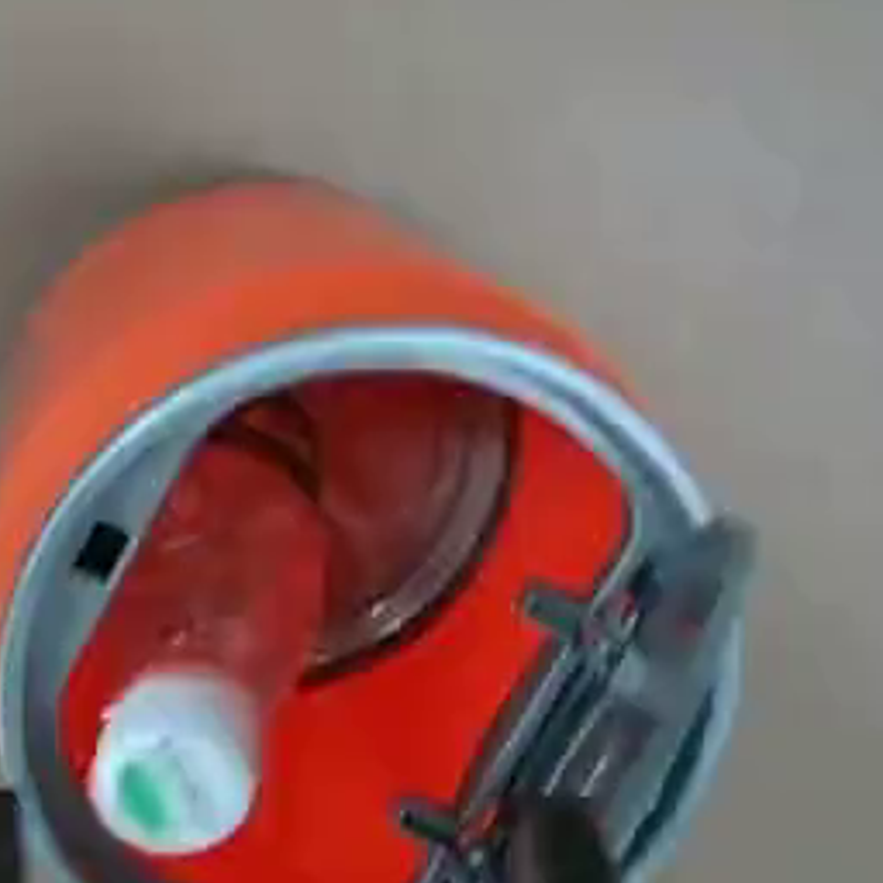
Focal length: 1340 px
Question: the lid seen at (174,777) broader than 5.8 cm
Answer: No.

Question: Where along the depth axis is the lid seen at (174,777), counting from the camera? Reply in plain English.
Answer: The depth is 25.4 cm.

